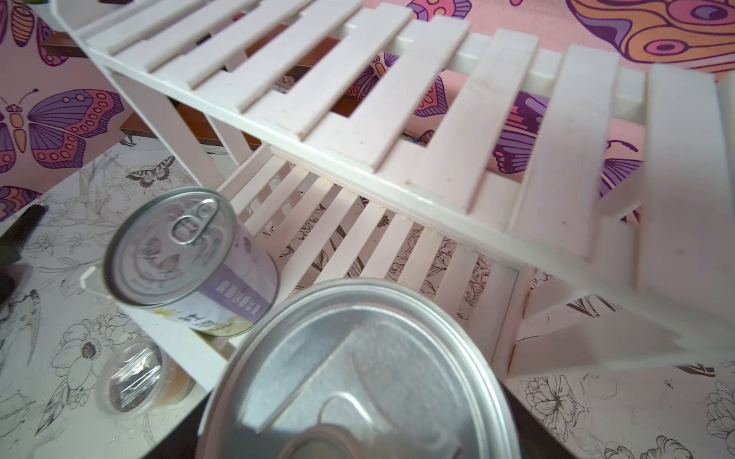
In this picture, how far from the camera is the point at (323, 351), in centimeters? -> 6.9
In this picture, how far from the camera is the point at (144, 40), in centimeters? -> 14.2
In this picture, how far from the camera is the point at (298, 444), in centimeters? -> 6.1
In this picture, how far from the camera is the point at (497, 194), in centimeters? -> 8.0
In this picture, how far from the camera is the point at (611, 265), in centimeters? -> 6.7
In this picture, how far from the camera is the point at (93, 313), in centimeters? -> 35.6
How far does the point at (144, 40) sit from the point at (93, 313), in centimeters? -> 39.0
